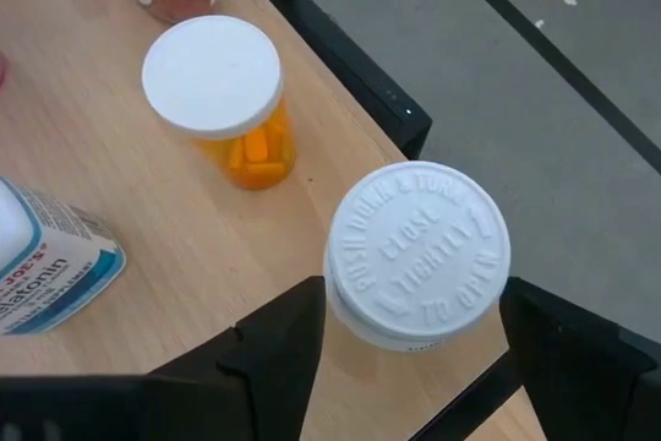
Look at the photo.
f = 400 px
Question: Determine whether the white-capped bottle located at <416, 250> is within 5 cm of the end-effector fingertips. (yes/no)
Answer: Yes

